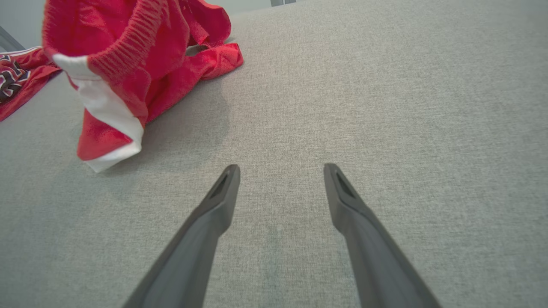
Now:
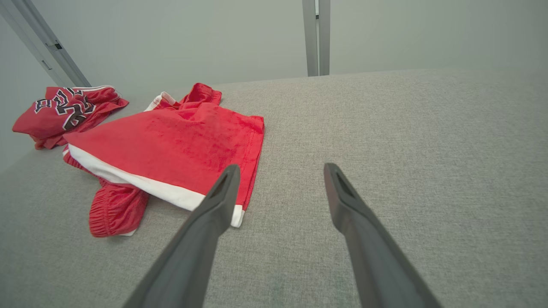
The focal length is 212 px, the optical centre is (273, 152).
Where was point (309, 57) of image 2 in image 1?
out of view
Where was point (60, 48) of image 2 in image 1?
out of view
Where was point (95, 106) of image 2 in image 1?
[29, 72]
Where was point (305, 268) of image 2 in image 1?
[258, 200]
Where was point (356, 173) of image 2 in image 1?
[313, 98]
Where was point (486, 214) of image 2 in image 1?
[448, 122]
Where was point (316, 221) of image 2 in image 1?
[269, 152]
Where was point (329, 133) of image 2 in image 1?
[285, 61]
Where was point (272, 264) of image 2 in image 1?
hidden
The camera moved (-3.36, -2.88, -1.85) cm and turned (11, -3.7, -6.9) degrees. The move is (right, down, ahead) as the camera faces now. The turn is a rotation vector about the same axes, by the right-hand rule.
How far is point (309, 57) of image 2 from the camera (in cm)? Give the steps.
Same point in image 1: out of view, so can't triangulate
Depth by eye ≈ 69.7 cm
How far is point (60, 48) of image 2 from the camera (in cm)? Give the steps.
Same point in image 1: out of view, so can't triangulate
Depth by eye ≈ 79.8 cm
